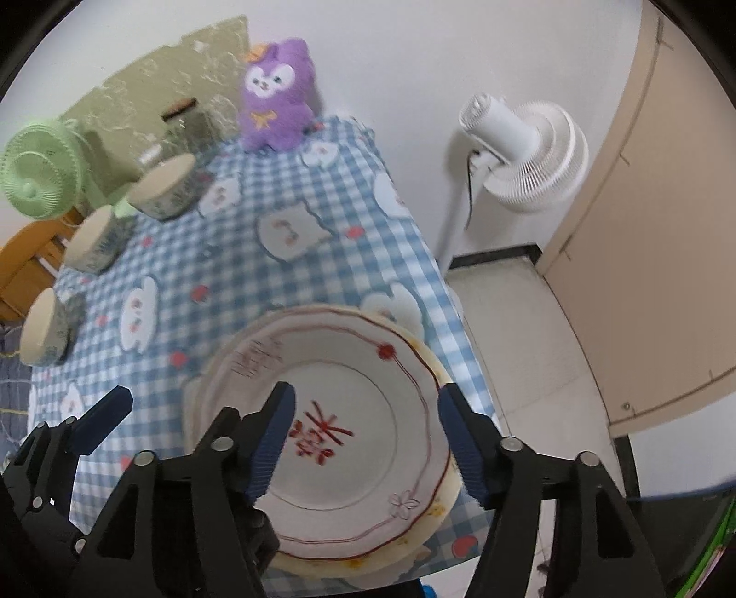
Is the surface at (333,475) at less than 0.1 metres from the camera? nope
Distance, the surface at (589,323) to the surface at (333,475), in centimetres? 122.4 centimetres
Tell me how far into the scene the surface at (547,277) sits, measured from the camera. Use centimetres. 113.5 centimetres
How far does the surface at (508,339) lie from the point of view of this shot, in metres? 1.040 metres
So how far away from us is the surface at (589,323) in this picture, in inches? 36.4 inches
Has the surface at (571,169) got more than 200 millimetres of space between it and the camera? yep
